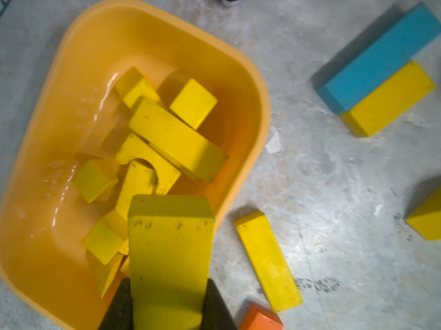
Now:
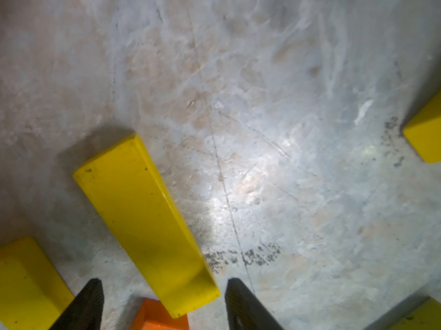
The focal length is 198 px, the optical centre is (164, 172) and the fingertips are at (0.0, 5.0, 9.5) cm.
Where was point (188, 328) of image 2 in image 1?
[282, 323]
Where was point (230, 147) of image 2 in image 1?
[305, 220]
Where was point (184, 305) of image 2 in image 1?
[282, 305]
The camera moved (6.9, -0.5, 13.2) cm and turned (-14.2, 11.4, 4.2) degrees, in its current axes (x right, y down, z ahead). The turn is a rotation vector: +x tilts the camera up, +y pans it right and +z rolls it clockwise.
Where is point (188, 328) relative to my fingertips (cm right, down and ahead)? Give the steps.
Same point in image 1: (282, 323)
Lens distortion: small
With the camera's turn undone = (282, 323) rotated by (14.2, -11.4, -4.2) degrees = (230, 242)
Parallax in y = 242 - 328 = -86 px
Pixels from centre = 242 - 172 = 70 px
Depth = (focal length * move down - pixels from centre * move ahead) / parallax = (198 * (-0.5) - 70 * 13.2) / (-86) = (-99 - 924) / (-86) = -1023 / (-86) = 11.9 cm
Right of the camera ≈ 1.4 cm
Down from the camera ≈ 8.8 cm
Offset = (right, down, depth) - fingertips = (1.4, 8.8, 11.9) - (0.0, 5.0, 9.5) = (1.4, 3.8, 2.4) cm
Between the fingers? no
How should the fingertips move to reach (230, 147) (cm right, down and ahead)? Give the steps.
Same point in image 1: (305, 220)
Lens distortion: small, but non-square pixels can throw off triangulation
Depth by eye ≈ 9.5 cm
Right of the camera = (x - centre x) * depth / focal length = (230 - 164) * 9.5 / 198 = 3.2 cm
Down from the camera = (y - centre y) * depth / focal length = (147 - 172) * 9.5 / 198 = -1.2 cm
Offset = (right, down, depth) - fingertips = (3.2, -1.2, 9.5) - (0.0, 5.0, 9.5) = (3.2, -6.2, 0.0) cm
Between the fingers? no
